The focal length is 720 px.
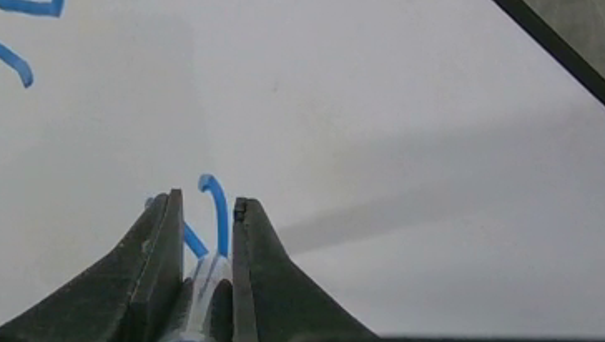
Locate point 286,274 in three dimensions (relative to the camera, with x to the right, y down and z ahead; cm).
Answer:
(-0.3, 1.5, 10.5)

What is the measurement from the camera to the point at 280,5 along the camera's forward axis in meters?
0.189

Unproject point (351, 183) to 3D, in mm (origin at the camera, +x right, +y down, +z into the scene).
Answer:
(13, 3, 201)

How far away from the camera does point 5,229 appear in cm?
18.3

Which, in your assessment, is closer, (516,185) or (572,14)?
(516,185)

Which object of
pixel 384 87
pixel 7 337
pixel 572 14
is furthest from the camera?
pixel 572 14

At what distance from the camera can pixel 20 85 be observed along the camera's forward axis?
17.8cm

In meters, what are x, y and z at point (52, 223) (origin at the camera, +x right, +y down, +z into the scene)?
(-0.066, 0.014, 0.185)

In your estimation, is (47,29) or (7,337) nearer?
(7,337)

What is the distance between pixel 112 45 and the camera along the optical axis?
0.182 metres

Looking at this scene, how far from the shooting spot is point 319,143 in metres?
0.197

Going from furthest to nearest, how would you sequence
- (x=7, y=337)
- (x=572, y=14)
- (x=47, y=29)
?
(x=572, y=14)
(x=47, y=29)
(x=7, y=337)

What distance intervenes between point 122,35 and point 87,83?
0.015m

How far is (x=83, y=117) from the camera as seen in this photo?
183mm

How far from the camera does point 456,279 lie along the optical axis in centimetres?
21.3

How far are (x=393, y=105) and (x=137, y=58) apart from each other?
0.231ft

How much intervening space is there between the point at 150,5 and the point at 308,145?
56mm

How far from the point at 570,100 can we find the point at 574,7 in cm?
10.2

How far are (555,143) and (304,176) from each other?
0.074m

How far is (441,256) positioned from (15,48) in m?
0.129

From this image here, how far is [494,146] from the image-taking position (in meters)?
0.209

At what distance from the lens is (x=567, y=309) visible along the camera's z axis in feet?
0.730
